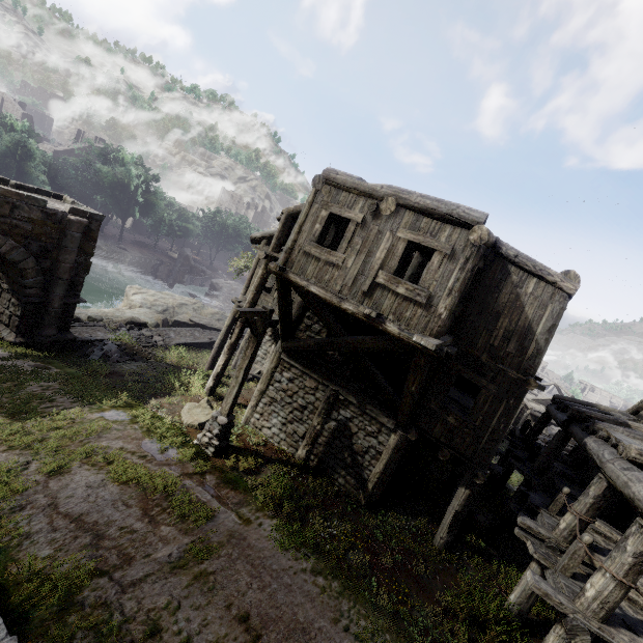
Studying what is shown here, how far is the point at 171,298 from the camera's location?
96.2 feet

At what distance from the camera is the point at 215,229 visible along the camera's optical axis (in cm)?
6671

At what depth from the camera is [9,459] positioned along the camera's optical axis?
23.6 feet

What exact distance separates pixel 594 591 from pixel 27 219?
58.0 feet

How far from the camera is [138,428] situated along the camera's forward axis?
9.69 m

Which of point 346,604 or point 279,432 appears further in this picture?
point 279,432

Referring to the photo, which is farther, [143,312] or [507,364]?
[143,312]

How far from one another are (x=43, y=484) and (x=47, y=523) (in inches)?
40.9

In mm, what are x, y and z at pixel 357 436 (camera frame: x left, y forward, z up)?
(-1131, 10422, -3580)

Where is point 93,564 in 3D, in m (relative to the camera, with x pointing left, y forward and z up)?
(3.85, 5.68, -4.11)

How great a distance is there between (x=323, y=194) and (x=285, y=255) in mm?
1962

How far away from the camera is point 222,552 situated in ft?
22.4

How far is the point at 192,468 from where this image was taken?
885 centimetres

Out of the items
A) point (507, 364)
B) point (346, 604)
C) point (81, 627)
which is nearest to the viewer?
point (81, 627)

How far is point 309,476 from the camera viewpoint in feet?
34.5

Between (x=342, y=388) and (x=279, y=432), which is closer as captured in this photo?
(x=342, y=388)

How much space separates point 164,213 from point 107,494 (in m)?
58.2

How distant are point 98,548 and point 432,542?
27.5ft

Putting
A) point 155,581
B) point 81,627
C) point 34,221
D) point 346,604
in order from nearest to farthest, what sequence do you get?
point 81,627
point 155,581
point 346,604
point 34,221

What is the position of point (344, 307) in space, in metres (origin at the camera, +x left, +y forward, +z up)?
(-0.60, 8.44, 0.37)

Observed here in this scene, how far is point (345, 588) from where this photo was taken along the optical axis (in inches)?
282

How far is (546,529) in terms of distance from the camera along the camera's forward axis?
310 inches

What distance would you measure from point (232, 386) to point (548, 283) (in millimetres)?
9092
